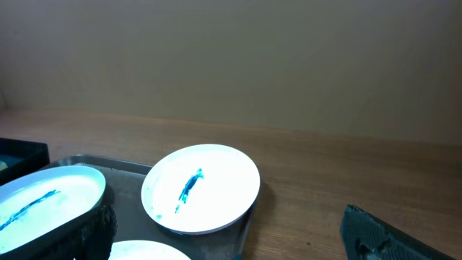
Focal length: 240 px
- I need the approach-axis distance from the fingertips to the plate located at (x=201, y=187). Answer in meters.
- Roughly 0.232 meters.
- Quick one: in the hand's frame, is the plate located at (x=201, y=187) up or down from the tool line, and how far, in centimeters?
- The TCP, moving up or down in the gripper frame to center on the plate located at (x=201, y=187), needs to go 17.0 centimeters down.
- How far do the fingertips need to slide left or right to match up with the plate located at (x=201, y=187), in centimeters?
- 4.6 centimeters left to line up with the plate located at (x=201, y=187).
